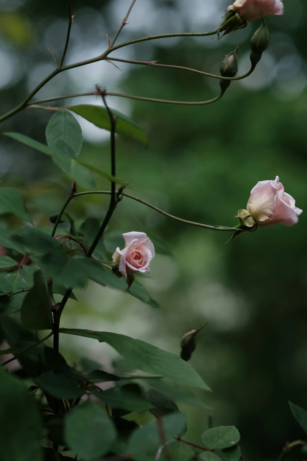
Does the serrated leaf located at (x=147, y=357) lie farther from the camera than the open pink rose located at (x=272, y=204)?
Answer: No.
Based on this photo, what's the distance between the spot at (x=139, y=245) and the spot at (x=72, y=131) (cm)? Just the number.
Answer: 11.4
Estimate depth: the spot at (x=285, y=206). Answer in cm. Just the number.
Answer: 39.4
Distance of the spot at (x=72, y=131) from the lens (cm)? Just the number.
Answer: 43.6
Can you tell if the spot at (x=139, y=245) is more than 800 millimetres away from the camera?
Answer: No.
